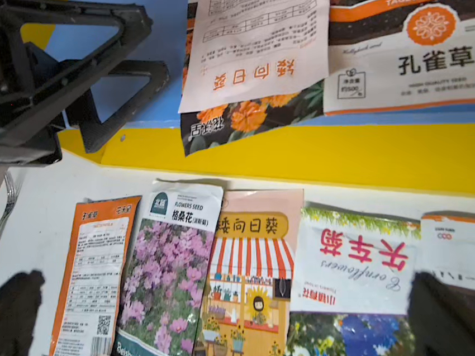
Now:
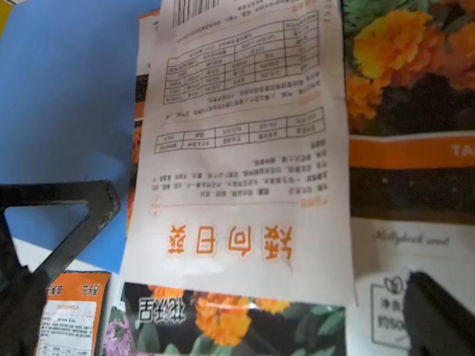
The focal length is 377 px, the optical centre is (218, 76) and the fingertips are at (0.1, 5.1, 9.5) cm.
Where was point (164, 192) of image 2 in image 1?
[210, 61]
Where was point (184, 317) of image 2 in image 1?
[222, 126]
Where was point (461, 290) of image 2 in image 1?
[386, 65]
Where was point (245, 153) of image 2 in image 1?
[265, 30]
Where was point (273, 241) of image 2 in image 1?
[282, 67]
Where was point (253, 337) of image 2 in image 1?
[268, 121]
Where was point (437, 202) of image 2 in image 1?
[376, 28]
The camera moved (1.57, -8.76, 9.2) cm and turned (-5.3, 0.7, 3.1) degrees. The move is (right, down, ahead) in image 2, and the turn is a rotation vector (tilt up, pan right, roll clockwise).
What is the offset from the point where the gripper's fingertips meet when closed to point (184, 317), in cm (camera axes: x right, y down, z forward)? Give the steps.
Match in image 1: (222, 126)
Lens distortion: small
With the camera's turn undone = (222, 126) rotated by (5.3, -0.7, -3.1) degrees = (219, 91)
Parallax in y = 91 − 317 = -226 px
Pixels from centre = 91 − 76 = 15 px
Depth = (focal length × move down − pixels from centre × move ahead) / parallax = (377 × (-8.76) − 15 × 9.2) / (-226) = (-3302.52 − 138) / (-226) = -3440.52 / (-226) = 15.2 cm
Right of the camera ≈ -1.4 cm
Down from the camera ≈ 9.1 cm
Offset = (right, down, depth) − fingertips = (-1.4, 9.1, 15.2) − (0.1, 5.1, 9.5) = (-1.5, 4.0, 5.7) cm
Between the fingers? no
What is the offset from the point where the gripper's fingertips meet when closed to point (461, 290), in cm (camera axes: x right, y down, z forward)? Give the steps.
Match in image 1: (386, 65)
Lens distortion: small
With the camera's turn undone = (386, 65) rotated by (5.3, -0.7, -3.1) degrees = (380, 21)
Parallax in y = 21 − 290 = -269 px
Pixels from centre = 21 − 76 = -55 px
Depth = (focal length × move down − pixels from centre × move ahead) / parallax = (377 × (-8.76) − (-55) × 9.2) / (-269) = (-3302.52 − (-506)) / (-269) = -2796.52 / (-269) = 10.4 cm
Right of the camera ≈ 6.7 cm
Down from the camera ≈ 5.5 cm
Offset = (right, down, depth) − fingertips = (6.7, 5.5, 10.4) − (0.1, 5.1, 9.5) = (6.6, 0.4, 0.9) cm
Between the fingers? no
